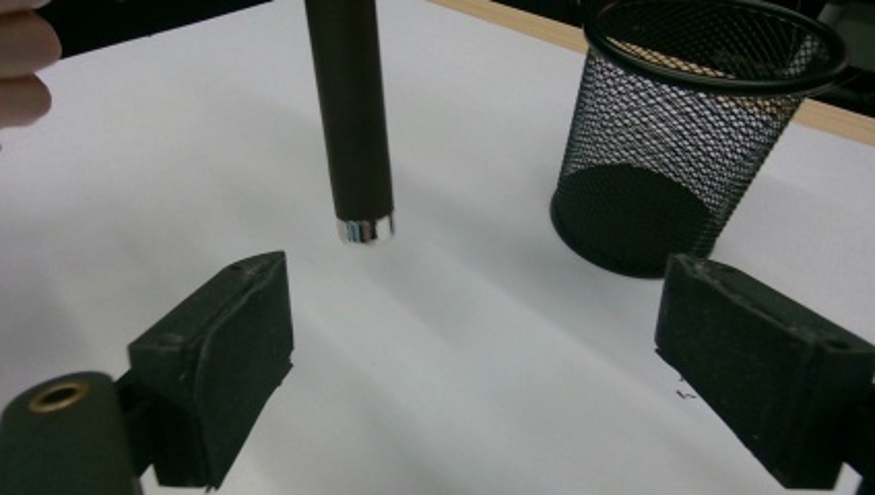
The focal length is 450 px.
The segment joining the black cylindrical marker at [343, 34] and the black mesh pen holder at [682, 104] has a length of 11.6cm.
